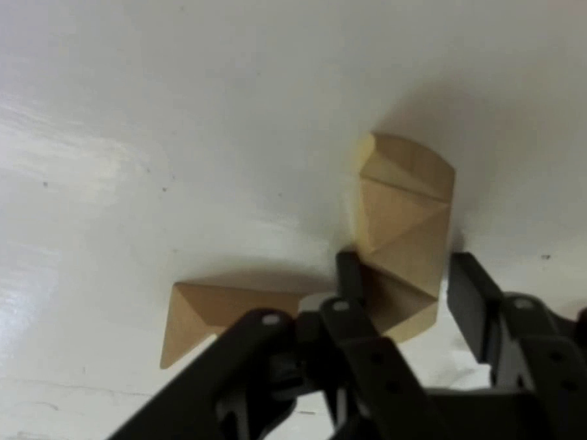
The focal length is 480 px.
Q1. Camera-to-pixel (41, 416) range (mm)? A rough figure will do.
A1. 205 mm.

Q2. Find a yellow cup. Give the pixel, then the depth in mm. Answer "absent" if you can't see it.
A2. absent

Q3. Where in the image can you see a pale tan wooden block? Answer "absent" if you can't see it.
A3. (406, 225)

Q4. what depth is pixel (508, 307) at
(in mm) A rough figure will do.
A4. 125 mm.

